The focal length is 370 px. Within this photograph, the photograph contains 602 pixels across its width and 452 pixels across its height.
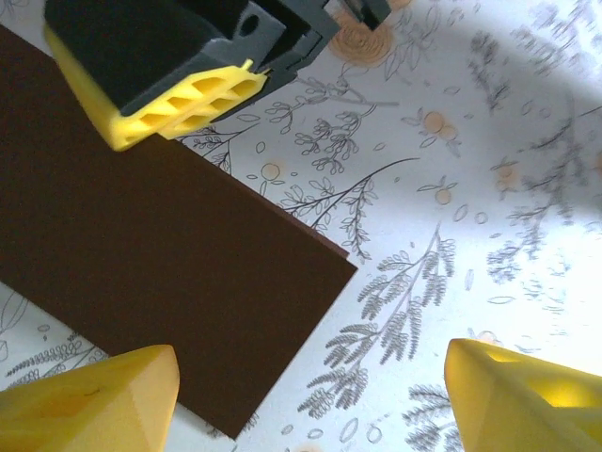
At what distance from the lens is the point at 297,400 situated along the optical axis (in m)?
0.159

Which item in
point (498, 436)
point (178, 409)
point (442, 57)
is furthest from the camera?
point (442, 57)

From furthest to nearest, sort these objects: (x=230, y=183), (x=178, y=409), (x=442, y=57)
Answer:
(x=442, y=57) > (x=178, y=409) > (x=230, y=183)

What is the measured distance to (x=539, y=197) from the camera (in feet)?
0.645

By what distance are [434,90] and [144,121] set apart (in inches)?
6.28

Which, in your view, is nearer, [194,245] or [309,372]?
[194,245]

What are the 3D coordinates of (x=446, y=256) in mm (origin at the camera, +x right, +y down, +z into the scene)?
(71, 15, 182)

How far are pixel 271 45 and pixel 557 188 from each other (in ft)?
0.589

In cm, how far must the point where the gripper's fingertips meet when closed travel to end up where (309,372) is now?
7.5

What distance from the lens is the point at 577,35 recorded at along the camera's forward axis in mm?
227

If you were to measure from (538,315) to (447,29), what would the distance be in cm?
16.8

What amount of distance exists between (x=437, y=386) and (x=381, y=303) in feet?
0.148

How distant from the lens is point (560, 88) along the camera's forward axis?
21.5 cm

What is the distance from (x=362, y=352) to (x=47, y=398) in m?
0.126

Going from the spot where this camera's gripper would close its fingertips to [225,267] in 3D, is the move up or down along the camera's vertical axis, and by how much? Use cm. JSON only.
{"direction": "up", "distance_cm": 2.0}

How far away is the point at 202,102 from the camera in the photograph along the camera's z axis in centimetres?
11.5

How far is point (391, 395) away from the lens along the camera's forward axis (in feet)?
0.537

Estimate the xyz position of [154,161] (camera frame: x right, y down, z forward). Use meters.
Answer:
(-0.051, -0.022, 0.125)

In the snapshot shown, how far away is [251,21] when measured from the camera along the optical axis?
3.52 inches

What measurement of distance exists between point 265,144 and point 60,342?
0.416 feet

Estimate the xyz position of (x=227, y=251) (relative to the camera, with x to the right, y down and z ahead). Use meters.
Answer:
(-0.026, 0.009, 0.125)

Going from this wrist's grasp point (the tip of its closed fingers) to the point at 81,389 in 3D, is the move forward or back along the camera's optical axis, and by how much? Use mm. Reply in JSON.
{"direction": "back", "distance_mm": 21}

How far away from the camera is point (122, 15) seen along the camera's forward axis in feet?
0.295

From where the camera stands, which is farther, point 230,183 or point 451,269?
point 451,269

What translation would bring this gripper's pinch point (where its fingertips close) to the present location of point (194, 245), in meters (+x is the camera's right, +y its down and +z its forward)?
(-0.040, -0.028, 0.034)

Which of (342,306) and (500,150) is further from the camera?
(500,150)

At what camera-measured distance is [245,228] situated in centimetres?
12.3
